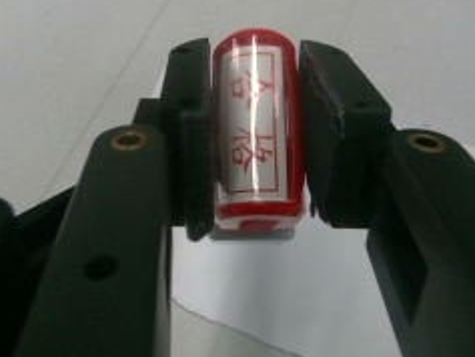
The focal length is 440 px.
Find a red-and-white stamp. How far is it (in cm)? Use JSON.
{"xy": [257, 135], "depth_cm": 10.1}
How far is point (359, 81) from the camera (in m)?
0.09
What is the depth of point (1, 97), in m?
0.20
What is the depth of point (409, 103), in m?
0.21
